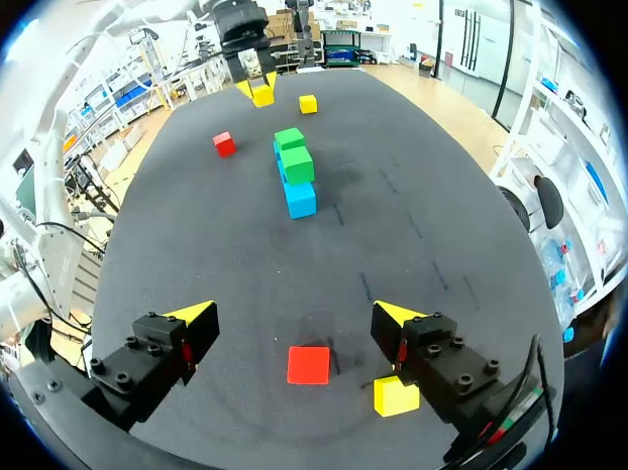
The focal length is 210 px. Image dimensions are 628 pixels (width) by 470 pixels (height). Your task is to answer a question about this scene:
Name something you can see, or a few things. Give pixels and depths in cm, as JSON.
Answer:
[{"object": "yellow cube", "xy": [396, 395], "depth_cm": 13.5}, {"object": "red cube", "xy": [308, 364], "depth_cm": 13.6}]

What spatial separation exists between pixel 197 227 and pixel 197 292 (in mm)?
90

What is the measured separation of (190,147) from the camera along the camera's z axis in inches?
14.02

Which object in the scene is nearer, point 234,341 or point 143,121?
point 234,341

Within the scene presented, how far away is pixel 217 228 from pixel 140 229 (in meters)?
0.151

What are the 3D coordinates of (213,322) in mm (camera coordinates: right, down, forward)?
(-54, 48, 99)

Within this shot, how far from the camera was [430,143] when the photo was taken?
1.040ft

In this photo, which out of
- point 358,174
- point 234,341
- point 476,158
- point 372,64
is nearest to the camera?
point 234,341

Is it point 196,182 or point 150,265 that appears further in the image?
point 196,182

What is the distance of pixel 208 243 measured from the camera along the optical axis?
0.762ft

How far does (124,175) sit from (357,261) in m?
2.683

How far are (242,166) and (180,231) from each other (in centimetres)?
13.5

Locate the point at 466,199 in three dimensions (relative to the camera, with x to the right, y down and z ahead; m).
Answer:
(0.222, -0.050, 0.248)

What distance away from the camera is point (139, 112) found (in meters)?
2.573

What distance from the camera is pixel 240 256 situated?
221 mm

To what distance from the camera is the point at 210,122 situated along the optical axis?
41.0cm

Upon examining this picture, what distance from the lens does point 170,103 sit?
58.79 inches

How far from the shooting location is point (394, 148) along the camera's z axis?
30.8 centimetres
